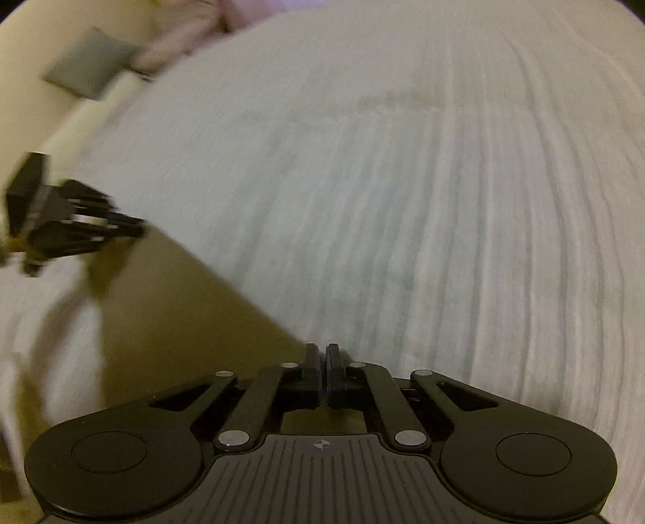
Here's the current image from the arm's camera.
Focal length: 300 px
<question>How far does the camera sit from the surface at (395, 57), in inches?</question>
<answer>10.2 inches</answer>
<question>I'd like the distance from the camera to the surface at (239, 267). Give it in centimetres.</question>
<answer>20.1 centimetres</answer>
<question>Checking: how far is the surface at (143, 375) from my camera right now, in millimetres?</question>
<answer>203 millimetres</answer>
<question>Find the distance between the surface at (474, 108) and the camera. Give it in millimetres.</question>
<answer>186 millimetres</answer>
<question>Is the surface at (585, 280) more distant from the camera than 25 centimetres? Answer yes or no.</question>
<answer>no</answer>
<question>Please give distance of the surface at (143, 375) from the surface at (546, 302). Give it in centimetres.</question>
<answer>27.8 centimetres</answer>
